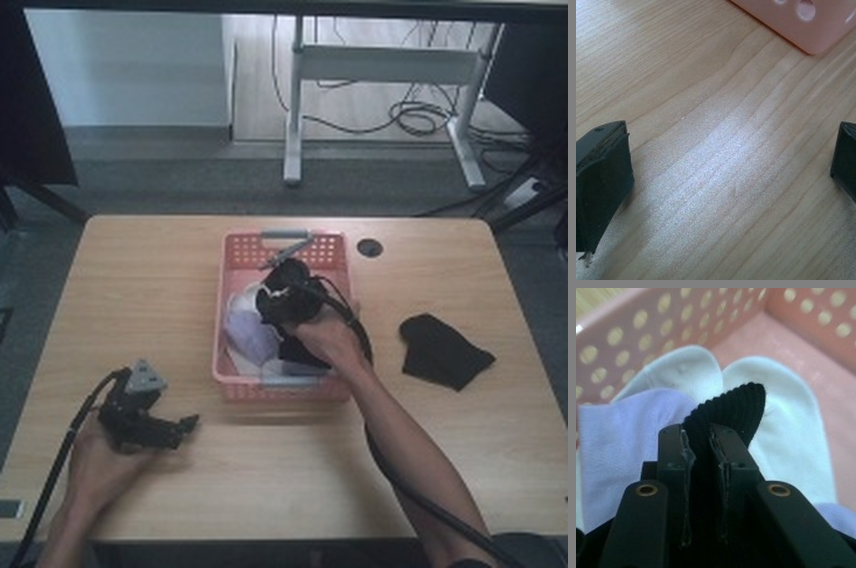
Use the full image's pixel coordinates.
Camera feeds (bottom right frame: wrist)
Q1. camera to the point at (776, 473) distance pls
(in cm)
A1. Around 17.0 centimetres.

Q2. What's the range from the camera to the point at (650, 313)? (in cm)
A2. Around 12.7 centimetres.

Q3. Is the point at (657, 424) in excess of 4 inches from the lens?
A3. Yes.

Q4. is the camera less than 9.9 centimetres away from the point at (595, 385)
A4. No.

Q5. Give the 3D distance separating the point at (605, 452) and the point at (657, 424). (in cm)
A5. Around 3.5 centimetres.

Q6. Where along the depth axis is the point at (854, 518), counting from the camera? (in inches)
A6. Around 6.3 inches.

